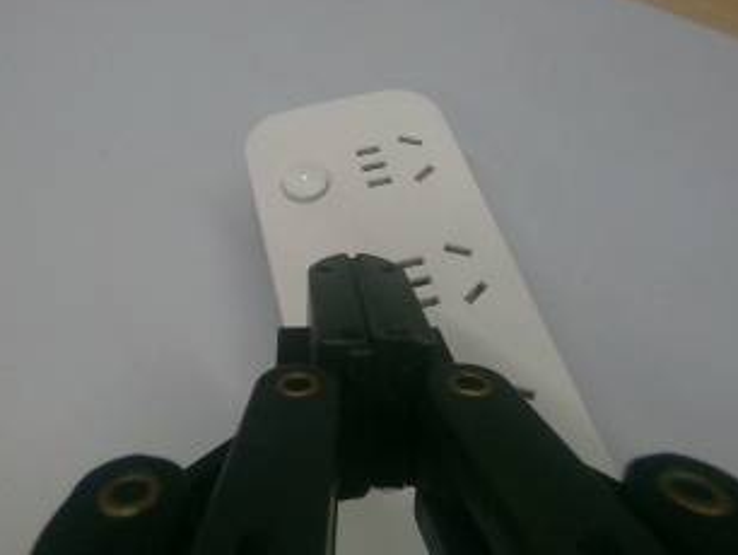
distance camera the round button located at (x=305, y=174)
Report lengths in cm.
16.2 centimetres
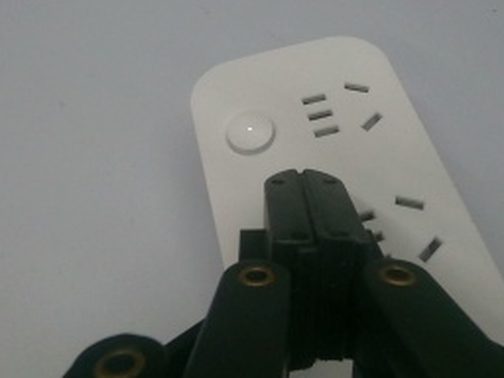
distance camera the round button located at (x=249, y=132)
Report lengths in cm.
12.9 centimetres
